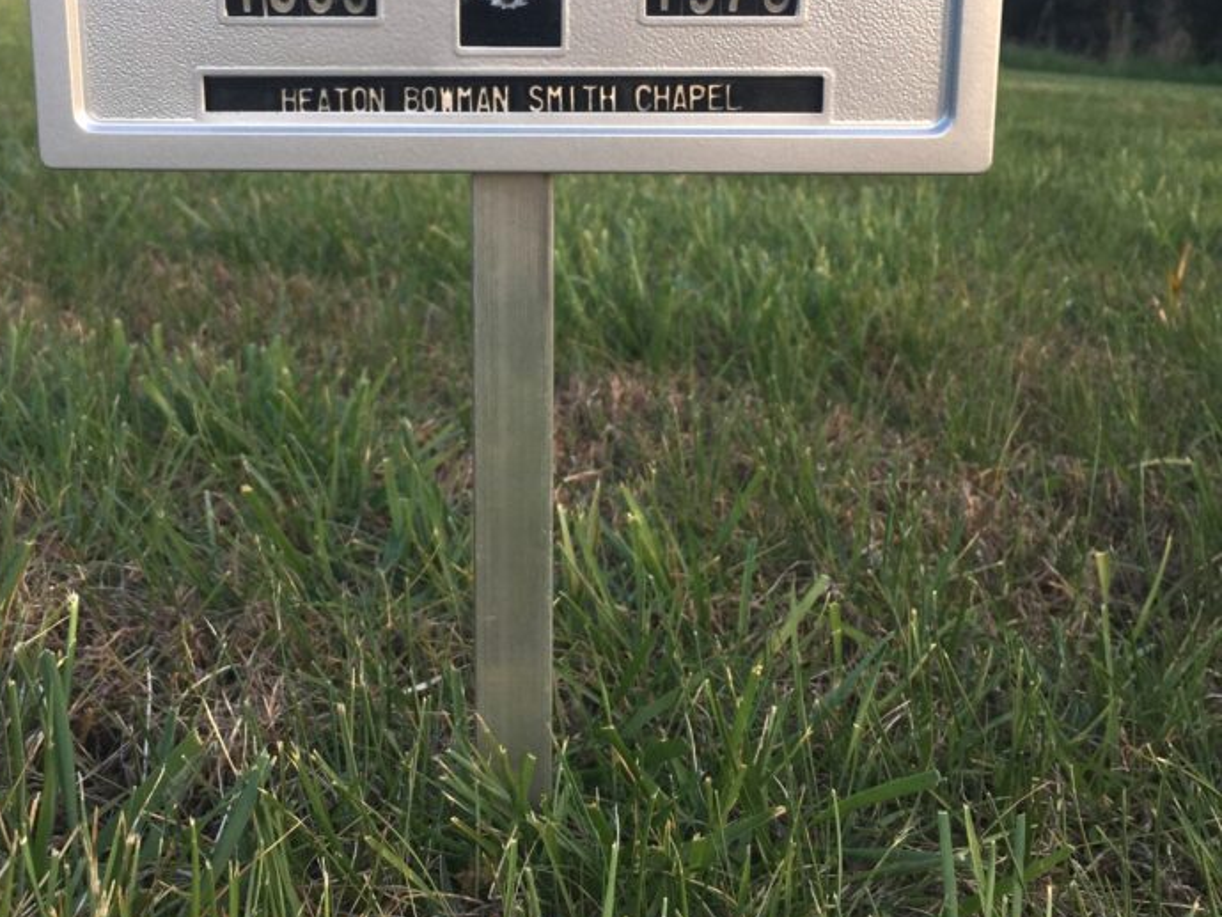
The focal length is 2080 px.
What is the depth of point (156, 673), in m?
0.526
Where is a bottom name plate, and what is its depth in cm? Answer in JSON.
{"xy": [511, 94], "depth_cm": 44.9}
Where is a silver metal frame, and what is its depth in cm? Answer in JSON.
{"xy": [529, 139], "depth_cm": 44.6}
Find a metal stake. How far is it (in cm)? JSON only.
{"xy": [513, 463], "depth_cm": 46.9}
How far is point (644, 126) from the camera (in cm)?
44.9
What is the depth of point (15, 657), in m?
0.495
